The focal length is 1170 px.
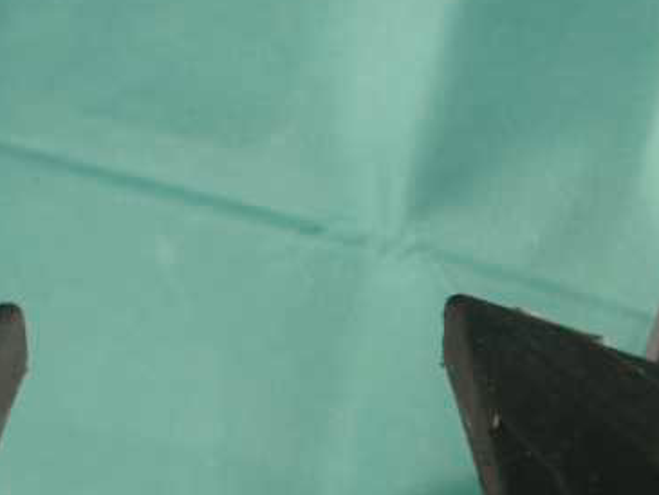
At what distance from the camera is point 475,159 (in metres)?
0.382

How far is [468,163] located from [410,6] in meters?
0.053

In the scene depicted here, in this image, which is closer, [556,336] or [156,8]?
[556,336]

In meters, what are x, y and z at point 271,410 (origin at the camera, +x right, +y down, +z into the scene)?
(-0.020, 0.055, 0.395)

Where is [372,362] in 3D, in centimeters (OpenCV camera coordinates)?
(1.4, 3.8, 39.4)

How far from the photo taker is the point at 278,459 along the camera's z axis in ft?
1.307

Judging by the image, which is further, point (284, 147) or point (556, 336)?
point (284, 147)

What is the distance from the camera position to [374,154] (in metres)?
0.380

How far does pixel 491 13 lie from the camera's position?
37.4 centimetres

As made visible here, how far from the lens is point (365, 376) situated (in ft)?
1.294

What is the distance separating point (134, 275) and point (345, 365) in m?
0.076

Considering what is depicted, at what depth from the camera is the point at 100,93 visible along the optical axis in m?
0.370

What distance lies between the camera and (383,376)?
39.5 cm

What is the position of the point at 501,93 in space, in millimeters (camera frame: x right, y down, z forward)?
(53, -49, 379)

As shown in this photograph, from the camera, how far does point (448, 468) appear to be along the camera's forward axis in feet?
1.319

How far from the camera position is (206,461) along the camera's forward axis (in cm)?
39.7

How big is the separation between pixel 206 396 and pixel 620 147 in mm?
156

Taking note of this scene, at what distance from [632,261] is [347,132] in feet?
0.332

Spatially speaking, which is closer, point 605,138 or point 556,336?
point 556,336

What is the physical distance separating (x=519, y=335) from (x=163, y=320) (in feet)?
0.868

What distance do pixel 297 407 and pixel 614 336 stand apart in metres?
0.107
